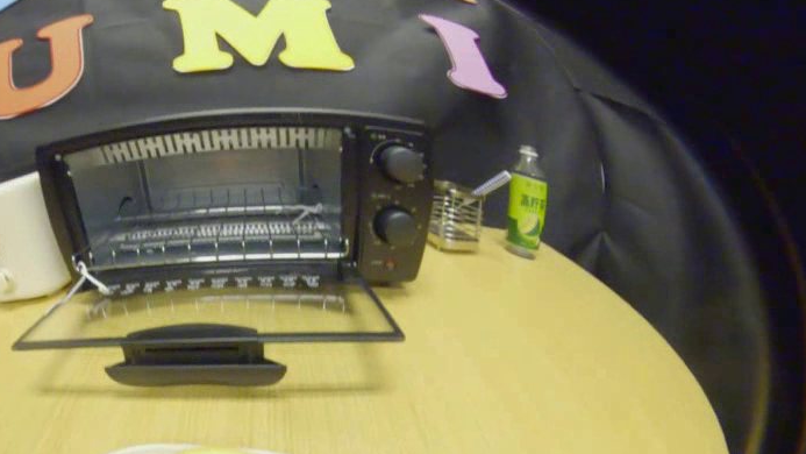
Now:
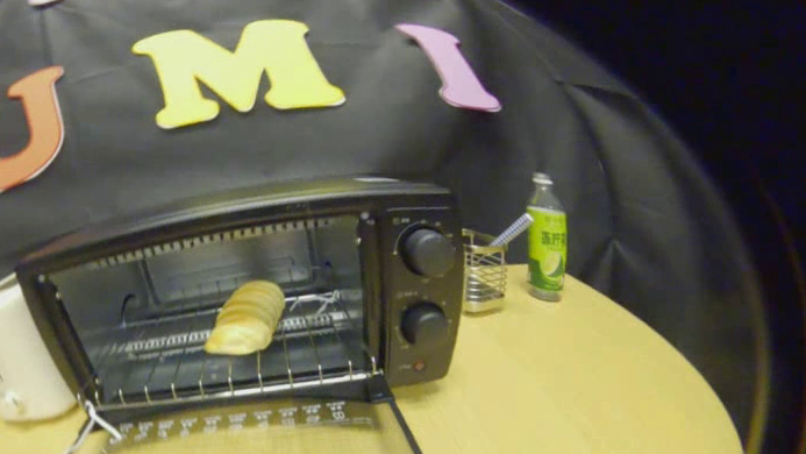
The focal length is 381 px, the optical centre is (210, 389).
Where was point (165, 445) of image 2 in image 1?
[149, 303]
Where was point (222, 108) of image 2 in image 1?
[237, 60]
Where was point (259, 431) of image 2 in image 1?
[238, 299]
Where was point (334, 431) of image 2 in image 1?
[308, 308]
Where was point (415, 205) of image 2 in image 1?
[392, 127]
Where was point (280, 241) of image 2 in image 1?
[274, 165]
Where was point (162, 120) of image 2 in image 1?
[178, 65]
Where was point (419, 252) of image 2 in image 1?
[392, 161]
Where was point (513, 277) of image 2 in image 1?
[491, 235]
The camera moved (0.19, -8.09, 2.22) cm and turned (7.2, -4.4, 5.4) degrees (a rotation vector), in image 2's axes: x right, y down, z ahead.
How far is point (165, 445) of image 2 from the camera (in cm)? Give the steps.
In image 1: (149, 303)
Lens distortion: too large to triangulate
Depth by eye ≈ 30.5 cm
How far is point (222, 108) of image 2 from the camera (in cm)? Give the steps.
In image 1: (237, 60)
Lens distortion: too large to triangulate
Depth by eye ≈ 48.0 cm
